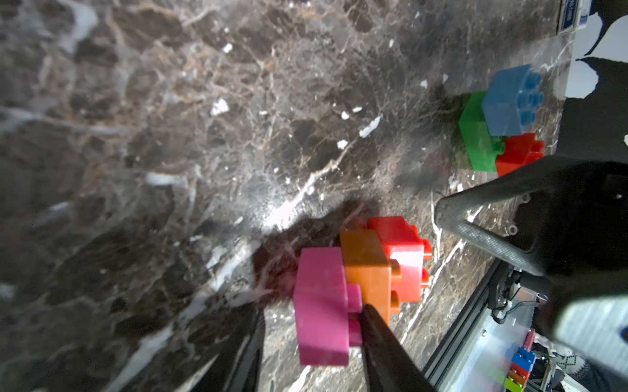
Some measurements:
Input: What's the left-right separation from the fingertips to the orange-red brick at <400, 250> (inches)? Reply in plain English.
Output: I need to move sideways to line up with the orange-red brick at <400, 250>, and the move is 1.8 inches right.
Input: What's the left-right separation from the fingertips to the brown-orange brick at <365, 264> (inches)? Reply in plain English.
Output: I need to move sideways to line up with the brown-orange brick at <365, 264>, and the move is 0.9 inches right.
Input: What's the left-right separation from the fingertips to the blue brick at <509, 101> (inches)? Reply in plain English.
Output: I need to move sideways to line up with the blue brick at <509, 101>, and the move is 5.3 inches right.
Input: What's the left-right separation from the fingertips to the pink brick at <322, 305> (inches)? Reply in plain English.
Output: I need to move sideways to line up with the pink brick at <322, 305>, and the move is 0.2 inches right.
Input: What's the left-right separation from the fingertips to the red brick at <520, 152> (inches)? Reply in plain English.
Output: I need to move sideways to line up with the red brick at <520, 152>, and the move is 7.1 inches right.
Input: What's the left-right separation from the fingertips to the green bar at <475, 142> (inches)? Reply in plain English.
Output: I need to move sideways to line up with the green bar at <475, 142>, and the move is 5.7 inches right.
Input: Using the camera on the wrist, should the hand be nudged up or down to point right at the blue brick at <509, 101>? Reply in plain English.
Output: To line up on the blue brick at <509, 101>, the camera view shows the gripper should go up.
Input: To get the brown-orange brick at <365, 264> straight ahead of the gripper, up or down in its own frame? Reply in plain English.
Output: To aim directly at the brown-orange brick at <365, 264>, the end effector must shift, in its own frame, up.
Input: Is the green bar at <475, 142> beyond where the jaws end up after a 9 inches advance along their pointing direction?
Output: no
